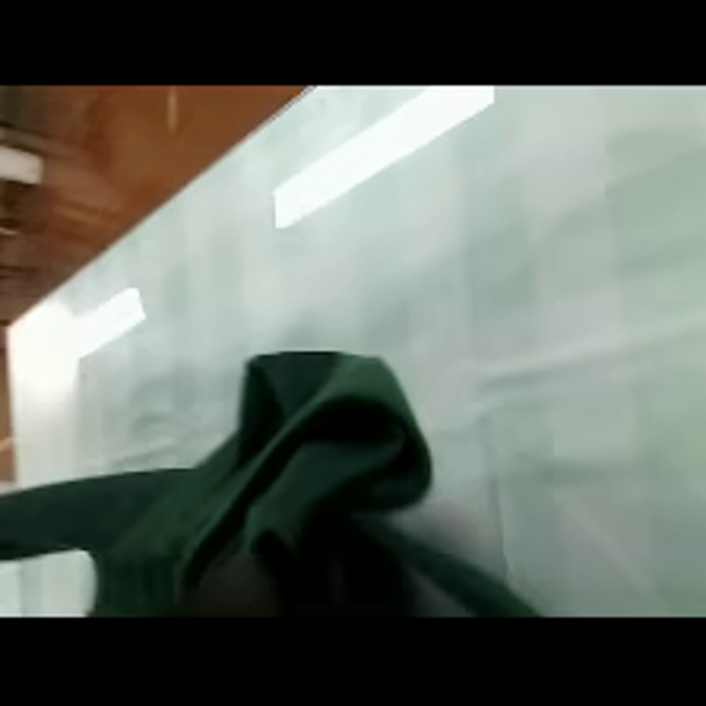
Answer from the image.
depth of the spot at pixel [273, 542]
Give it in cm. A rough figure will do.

17

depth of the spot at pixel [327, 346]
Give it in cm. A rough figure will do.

44

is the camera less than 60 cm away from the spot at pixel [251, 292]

yes

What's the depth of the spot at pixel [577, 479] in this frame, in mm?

315

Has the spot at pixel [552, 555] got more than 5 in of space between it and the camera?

yes

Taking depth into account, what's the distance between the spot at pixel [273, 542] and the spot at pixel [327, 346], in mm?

281

